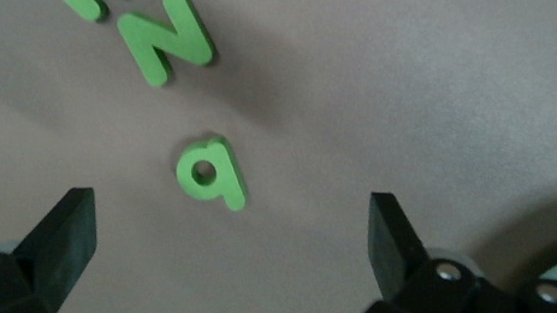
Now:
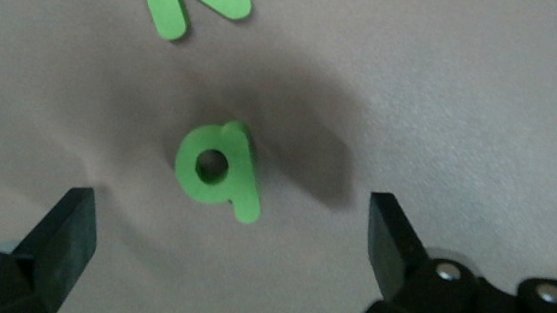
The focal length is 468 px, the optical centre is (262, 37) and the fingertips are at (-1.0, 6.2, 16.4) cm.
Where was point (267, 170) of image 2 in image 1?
[247, 169]
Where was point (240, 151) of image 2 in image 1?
[222, 158]
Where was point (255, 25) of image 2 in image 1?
[220, 66]
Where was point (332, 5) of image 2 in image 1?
[276, 42]
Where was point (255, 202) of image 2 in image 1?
[240, 194]
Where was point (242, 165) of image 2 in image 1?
[226, 168]
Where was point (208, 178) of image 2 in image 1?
[203, 181]
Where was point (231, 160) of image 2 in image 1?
[217, 166]
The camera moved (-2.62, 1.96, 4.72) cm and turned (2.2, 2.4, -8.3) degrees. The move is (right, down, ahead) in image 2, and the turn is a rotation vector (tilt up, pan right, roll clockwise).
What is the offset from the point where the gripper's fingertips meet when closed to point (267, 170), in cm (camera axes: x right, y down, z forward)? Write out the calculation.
Match in image 1: (247, 169)
Lens distortion: small
Without the rotation = (247, 169) rotated by (-2.2, -2.4, 8.3) degrees = (207, 184)
Disparity in x = 207 - 267 = -60 px
Pixels from centre = 207 - 262 = -55 px
Depth = (focal length * move right - pixels from centre * move ahead) / disparity = (468 * (-2.62) - (-55) * 4.72) / (-60) = (-1226.16 - (-259.6)) / (-60) = -966.56 / (-60) = 16.1 cm
Right of the camera = (x - centre x) * depth / focal length = (267 - 262) * 16.1 / 468 = 0.2 cm
Down from the camera = (y - centre y) * depth / focal length = (170 - 37) * 16.1 / 468 = 4.6 cm
From the fingertips = (right, down, depth) - fingertips = (0.2, 4.6, 16.1) - (-1.0, 6.2, 16.4) = (1.2, -1.6, -0.3) cm
Is that point where the fingertips would close? maybe
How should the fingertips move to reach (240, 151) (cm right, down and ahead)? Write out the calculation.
Match in image 1: (222, 158)
Lens distortion: small
Without the rotation = (222, 158) rotated by (-2.2, -2.4, 8.3) degrees = (183, 169)
Disparity in x = 183 - 240 = -57 px
Pixels from centre = 183 - 262 = -79 px
Depth = (focal length * move right - pixels from centre * move ahead) / disparity = (468 * (-2.62) - (-79) * 4.72) / (-57) = (-1226.16 - (-372.88)) / (-57) = -853.28 / (-57) = 15.0 cm
Right of the camera = (x - centre x) * depth / focal length = (240 - 262) * 15.0 / 468 = -0.7 cm
Down from the camera = (y - centre y) * depth / focal length = (151 - 37) * 15.0 / 468 = 3.7 cm
From the fingertips = (right, down, depth) - fingertips = (-0.7, 3.7, 15.0) - (-1.0, 6.2, 16.4) = (0.3, -2.5, -1.4) cm
Is that point where the fingertips would close? no
